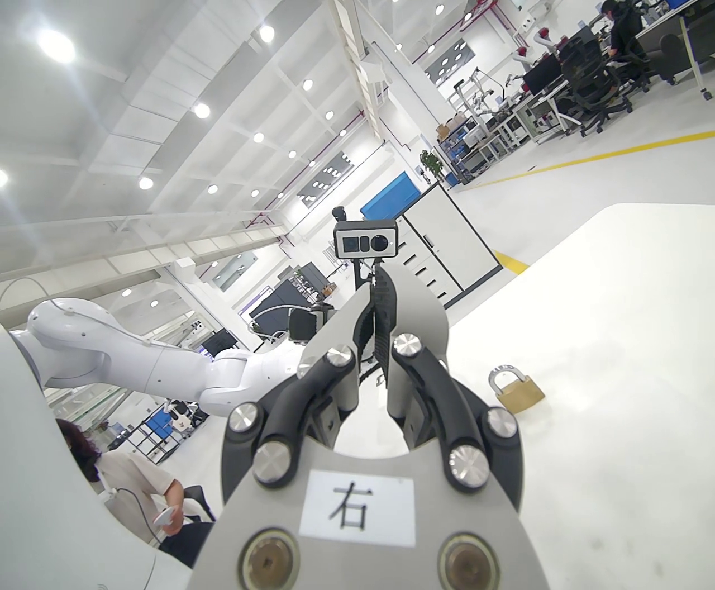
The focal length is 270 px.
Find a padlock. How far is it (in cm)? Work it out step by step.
Position in the image: (515, 390)
Opposite edges: (498, 400), (528, 375)
Size in the image = √((528 - 498)² + (400 - 375)²) = 39 px
Real size ≈ 4.4 cm
Distance = focal length × real size / size in the image = 270 × 4.4 / 39 = 30.5 cm
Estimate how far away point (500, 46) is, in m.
5.501
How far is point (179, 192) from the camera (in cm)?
433.4
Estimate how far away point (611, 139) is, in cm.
272.1
